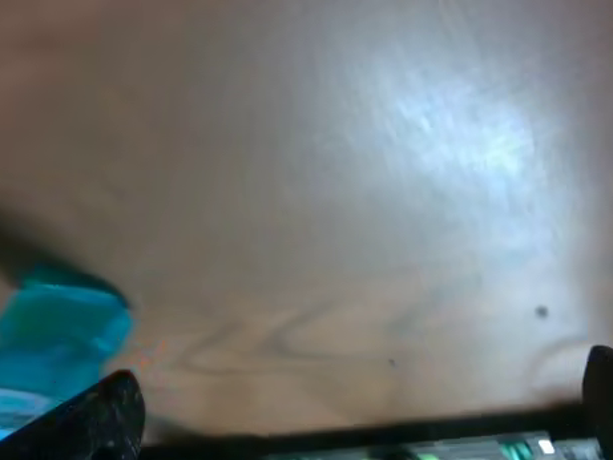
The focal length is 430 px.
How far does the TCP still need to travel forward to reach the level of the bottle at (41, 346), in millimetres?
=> Approximately 130mm
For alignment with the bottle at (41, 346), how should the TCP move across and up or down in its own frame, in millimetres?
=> Left by 183mm, down by 92mm
